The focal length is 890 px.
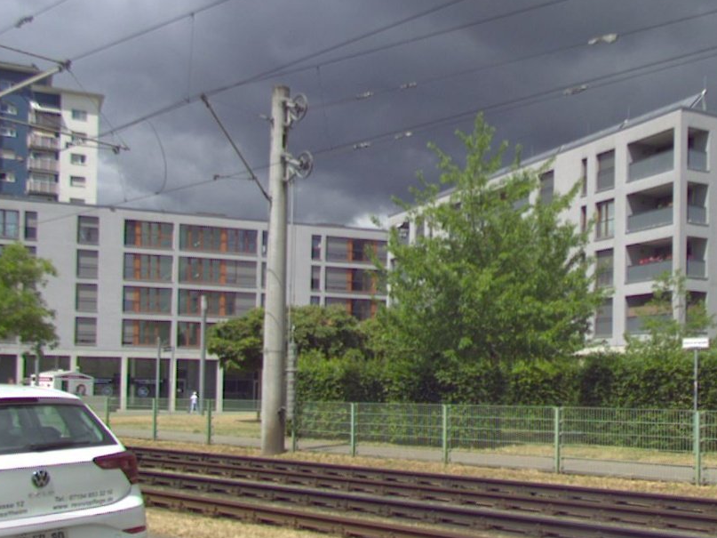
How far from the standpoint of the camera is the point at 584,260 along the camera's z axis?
2143 cm

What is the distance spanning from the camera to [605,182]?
168 feet

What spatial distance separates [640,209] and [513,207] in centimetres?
3013

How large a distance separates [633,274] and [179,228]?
44326 mm

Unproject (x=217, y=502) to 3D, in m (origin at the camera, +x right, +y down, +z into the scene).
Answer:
(-1.72, 2.76, 10.73)

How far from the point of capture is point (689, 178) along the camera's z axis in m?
45.6

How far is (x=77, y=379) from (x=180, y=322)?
13844mm

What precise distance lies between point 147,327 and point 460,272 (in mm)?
61961

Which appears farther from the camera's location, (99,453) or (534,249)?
(534,249)

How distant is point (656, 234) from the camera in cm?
4655

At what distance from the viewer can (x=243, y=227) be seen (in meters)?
81.6

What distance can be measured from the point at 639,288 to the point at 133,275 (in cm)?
4644

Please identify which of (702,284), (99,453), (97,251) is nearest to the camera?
(99,453)

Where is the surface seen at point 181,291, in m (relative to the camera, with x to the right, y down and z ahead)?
(-15.41, 1.98, 79.29)

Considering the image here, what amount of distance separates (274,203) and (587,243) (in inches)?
285

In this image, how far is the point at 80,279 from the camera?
77.1 meters

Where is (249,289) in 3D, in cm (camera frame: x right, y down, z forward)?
(-976, 187, 8127)

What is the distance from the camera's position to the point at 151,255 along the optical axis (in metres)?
79.0

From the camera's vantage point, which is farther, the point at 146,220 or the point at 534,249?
the point at 146,220

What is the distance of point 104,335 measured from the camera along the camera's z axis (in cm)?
7697

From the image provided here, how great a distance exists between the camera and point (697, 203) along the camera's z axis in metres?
46.7

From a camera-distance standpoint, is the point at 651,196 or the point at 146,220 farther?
the point at 146,220

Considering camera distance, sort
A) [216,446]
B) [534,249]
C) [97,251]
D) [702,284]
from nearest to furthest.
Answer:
1. [534,249]
2. [216,446]
3. [702,284]
4. [97,251]
